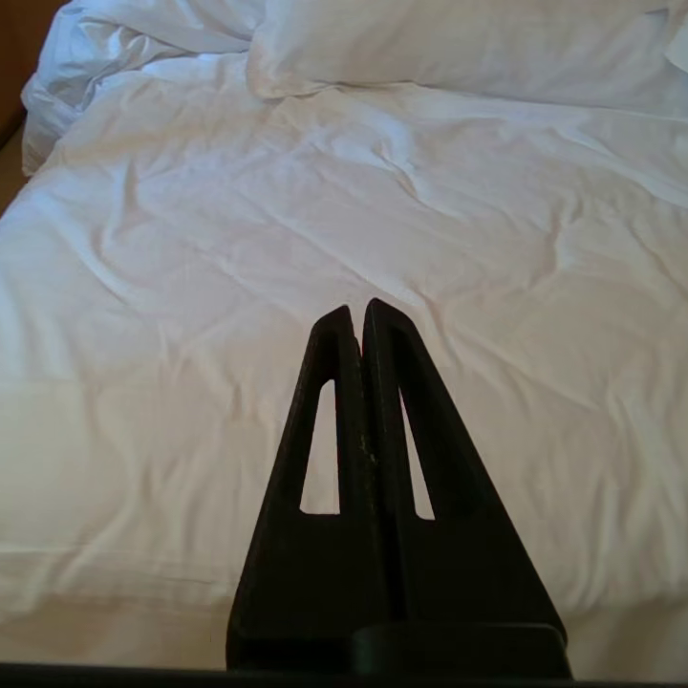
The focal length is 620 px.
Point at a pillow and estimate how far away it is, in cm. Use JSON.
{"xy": [547, 51], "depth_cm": 94.4}
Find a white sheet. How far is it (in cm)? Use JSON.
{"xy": [649, 280], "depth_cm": 65.3}
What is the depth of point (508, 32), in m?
0.948
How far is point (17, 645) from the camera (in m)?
0.511
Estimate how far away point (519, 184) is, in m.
0.809
